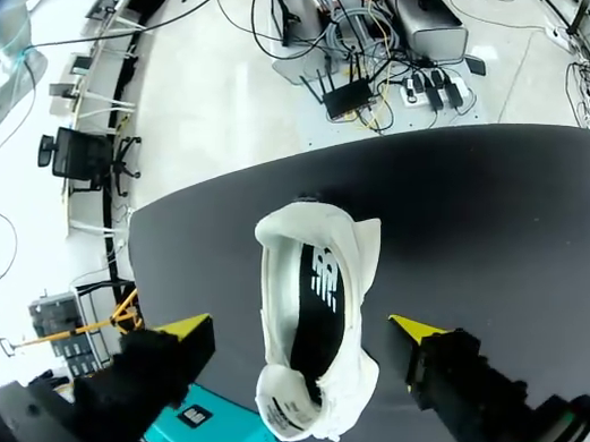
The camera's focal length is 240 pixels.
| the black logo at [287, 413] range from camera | 13.2 cm |
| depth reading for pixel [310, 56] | 74.3 cm |
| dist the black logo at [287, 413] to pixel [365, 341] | 13.6 cm |
